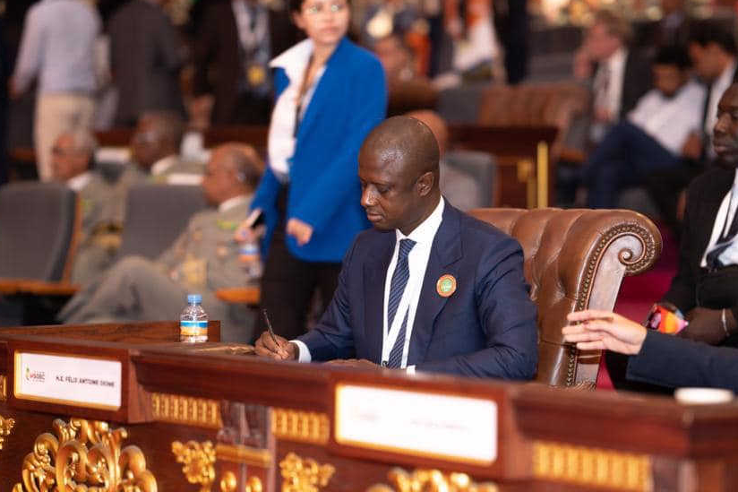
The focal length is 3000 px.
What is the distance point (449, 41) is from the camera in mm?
25194

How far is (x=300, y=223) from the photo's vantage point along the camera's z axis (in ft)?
29.7

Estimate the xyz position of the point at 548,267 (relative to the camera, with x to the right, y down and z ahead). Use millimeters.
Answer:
(460, 55, 7671)

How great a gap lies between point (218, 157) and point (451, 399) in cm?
779

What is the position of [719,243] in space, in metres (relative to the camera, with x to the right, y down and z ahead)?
(0.99, -0.01, 8.49)

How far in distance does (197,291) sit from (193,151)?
613cm

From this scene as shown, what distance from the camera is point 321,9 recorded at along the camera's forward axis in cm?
920

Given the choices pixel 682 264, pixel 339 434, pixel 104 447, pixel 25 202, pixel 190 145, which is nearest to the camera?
pixel 339 434

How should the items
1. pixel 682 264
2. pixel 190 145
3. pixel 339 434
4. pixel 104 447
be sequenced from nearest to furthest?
pixel 339 434, pixel 104 447, pixel 682 264, pixel 190 145

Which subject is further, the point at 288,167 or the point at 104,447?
the point at 288,167

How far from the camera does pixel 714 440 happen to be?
14.4 feet

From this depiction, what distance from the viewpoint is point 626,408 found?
449 centimetres

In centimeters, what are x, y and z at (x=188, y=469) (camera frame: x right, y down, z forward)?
(-37, 46, 620)

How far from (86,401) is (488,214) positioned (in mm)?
1919

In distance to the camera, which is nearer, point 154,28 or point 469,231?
point 469,231

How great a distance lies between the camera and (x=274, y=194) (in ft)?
32.4

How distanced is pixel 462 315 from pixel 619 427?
7.19 feet

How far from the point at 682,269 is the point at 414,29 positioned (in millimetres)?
17482

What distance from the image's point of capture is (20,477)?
23.1 ft

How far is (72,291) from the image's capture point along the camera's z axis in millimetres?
13132

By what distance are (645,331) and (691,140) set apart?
32.6 ft

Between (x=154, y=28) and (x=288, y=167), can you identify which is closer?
(x=288, y=167)

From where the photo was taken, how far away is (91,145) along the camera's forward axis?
53.5ft
